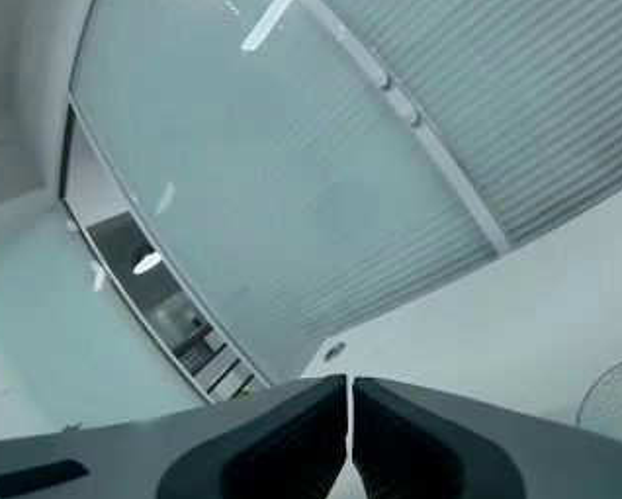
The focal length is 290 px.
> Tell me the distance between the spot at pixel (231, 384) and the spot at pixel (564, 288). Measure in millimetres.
2489 mm
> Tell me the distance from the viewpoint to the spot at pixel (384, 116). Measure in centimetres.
59.1 cm
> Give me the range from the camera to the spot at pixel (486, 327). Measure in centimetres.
37.6 cm
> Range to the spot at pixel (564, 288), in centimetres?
30.5 cm
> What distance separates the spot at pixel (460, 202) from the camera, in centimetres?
58.0 cm
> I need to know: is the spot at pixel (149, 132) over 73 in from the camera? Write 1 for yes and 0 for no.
0
